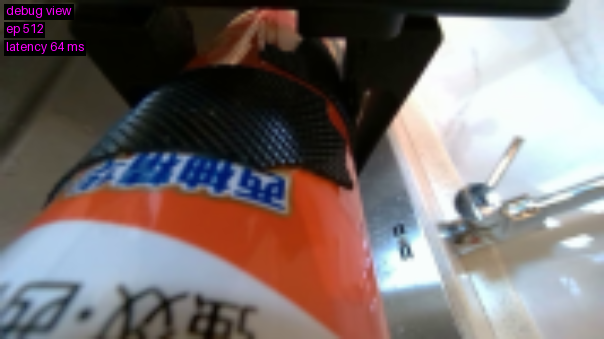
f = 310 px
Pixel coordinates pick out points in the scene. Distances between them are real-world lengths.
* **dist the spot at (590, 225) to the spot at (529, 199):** 87 mm.
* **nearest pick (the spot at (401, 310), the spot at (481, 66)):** The spot at (401, 310).
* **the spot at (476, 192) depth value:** 335 mm.
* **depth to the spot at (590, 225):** 361 mm.
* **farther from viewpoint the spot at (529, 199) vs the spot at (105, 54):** The spot at (529, 199).
